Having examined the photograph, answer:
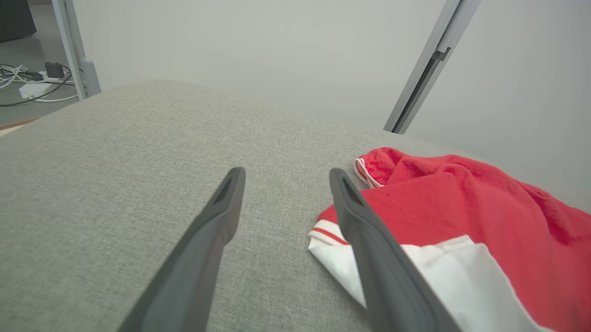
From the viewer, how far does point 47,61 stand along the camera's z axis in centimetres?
91.6

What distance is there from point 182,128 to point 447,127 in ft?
2.417

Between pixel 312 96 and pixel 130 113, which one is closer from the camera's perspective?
pixel 130 113

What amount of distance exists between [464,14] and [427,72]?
0.152 metres

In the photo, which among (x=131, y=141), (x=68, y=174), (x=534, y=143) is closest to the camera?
(x=68, y=174)

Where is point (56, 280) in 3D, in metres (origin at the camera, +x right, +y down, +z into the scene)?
(-0.141, 0.073, 0.124)

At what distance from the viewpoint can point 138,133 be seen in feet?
0.822

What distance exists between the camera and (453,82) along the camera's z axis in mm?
613

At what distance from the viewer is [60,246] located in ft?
0.456

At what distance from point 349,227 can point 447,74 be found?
70.5 centimetres

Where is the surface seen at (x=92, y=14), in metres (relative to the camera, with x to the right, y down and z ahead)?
(-0.591, -0.422, 0.623)

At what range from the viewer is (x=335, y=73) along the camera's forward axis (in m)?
0.634

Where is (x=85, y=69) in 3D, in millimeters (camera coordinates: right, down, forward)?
(-726, -308, 748)

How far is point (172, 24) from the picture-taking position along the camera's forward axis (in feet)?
2.017

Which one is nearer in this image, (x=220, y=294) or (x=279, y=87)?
(x=220, y=294)

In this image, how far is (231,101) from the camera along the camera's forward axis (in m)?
0.380

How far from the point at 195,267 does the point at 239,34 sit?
671 millimetres

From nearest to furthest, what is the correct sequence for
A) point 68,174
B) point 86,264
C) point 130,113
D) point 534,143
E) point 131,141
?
point 86,264
point 68,174
point 131,141
point 130,113
point 534,143

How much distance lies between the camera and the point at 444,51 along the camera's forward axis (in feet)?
1.884

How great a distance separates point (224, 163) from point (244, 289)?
5.02 inches

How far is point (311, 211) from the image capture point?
0.665 ft

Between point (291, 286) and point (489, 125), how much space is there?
79.9 cm

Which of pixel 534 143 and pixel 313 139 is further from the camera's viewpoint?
pixel 534 143
